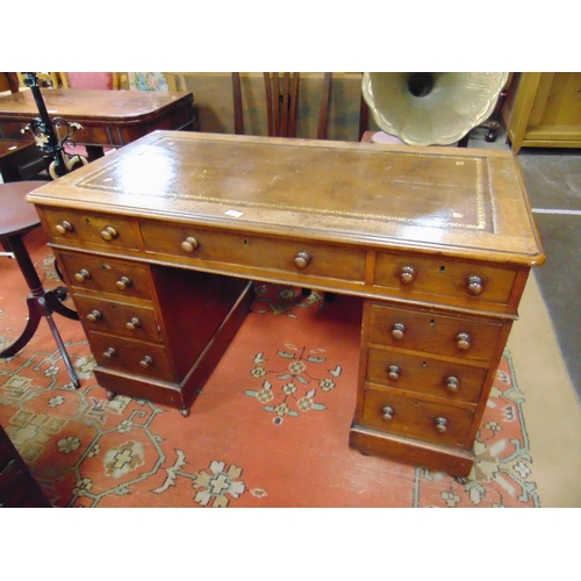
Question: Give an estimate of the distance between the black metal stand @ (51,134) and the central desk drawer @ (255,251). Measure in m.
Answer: 1.03 m

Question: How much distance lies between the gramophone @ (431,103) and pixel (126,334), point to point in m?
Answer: 1.40 m

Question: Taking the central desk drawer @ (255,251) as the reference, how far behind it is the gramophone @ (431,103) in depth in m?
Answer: 0.68 m

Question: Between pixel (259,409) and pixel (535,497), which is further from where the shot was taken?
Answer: Pixel (259,409)

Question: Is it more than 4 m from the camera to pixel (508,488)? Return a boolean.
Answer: False

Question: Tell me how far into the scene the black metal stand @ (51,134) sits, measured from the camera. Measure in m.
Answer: 2.05 m

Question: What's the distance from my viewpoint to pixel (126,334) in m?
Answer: 1.85 m

